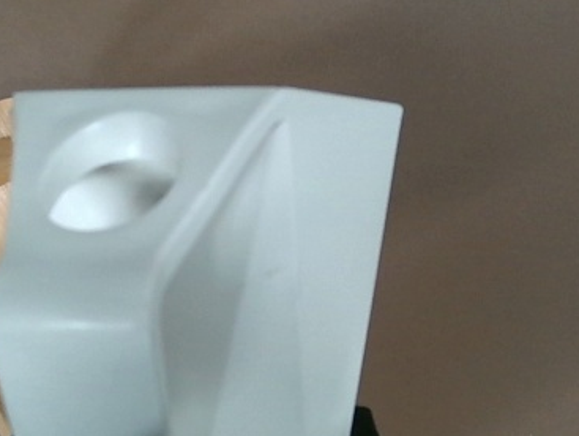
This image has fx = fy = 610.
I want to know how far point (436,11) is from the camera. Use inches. 14.7
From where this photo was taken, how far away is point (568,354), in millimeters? 432
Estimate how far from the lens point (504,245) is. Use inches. 16.1
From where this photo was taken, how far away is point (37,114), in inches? 4.1
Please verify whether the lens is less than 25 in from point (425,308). Yes
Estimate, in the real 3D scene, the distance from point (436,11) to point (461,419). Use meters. 0.269
